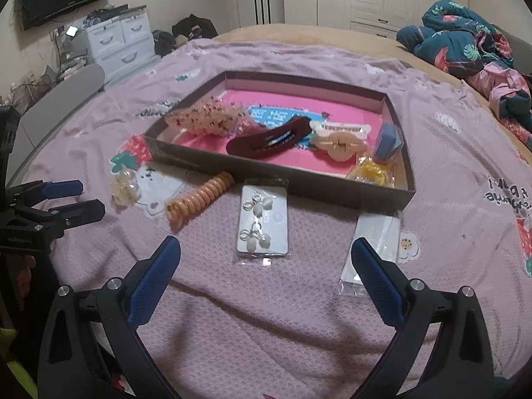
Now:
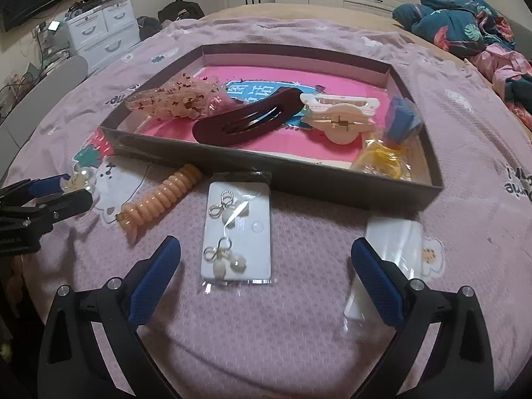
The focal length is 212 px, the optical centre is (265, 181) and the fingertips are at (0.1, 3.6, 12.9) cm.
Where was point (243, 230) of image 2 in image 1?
[267, 219]
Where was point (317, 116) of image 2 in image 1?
[322, 139]
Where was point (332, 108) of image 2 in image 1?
[334, 133]
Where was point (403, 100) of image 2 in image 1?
[391, 125]
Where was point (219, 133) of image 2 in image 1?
[248, 149]
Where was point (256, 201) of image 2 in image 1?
[277, 200]
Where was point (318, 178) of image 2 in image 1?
[322, 185]
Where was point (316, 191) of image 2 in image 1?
[320, 194]
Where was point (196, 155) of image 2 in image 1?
[229, 164]
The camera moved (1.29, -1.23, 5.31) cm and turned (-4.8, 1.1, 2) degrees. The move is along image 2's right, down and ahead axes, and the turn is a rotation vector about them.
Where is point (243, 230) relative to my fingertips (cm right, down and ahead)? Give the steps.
Same point in image 1: (267, 219)
Lens distortion: small
With the camera's turn undone = (267, 219) rotated by (4.8, -1.1, -2) degrees = (264, 201)
Disparity in y = 201 − 230 = -29 px
Pixels from centre = 201 − 181 = 20 px
Depth = (focal length × move down − pixels from centre × move ahead) ÷ disparity = (212 × (-1.23) − 20 × 5.31) ÷ (-29) = (-260.76 − 106.2) ÷ (-29) = -366.96 ÷ (-29) = 12.7 cm
Right of the camera = (x − centre x) × depth ÷ focal length = (243 − 265) × 12.7 ÷ 212 = -1.3 cm
Down from the camera = (y − centre y) × depth ÷ focal length = (230 − 181) × 12.7 ÷ 212 = 2.9 cm
Offset = (right, down, depth) − fingertips = (-1.3, 2.9, 12.7) − (0.1, 3.6, 12.9) = (-1.4, -0.7, -0.2) cm
If I closed now, would that point be between the fingertips? yes
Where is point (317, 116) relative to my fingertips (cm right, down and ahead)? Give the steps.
Same point in image 1: (322, 139)
Lens distortion: small
With the camera's turn undone = (322, 139) rotated by (4.8, -1.1, -2) degrees = (317, 119)
Disparity in y = 119 − 116 = 3 px, too small to triangulate
Depth by eye ≈ 16.8 cm
Right of the camera ≈ 4.4 cm
Down from the camera ≈ -5.4 cm
Offset = (right, down, depth) − fingertips = (4.4, -5.4, 16.8) − (0.1, 3.6, 12.9) = (4.3, -9.0, 3.9) cm
If I closed now, would that point be between the fingertips? no
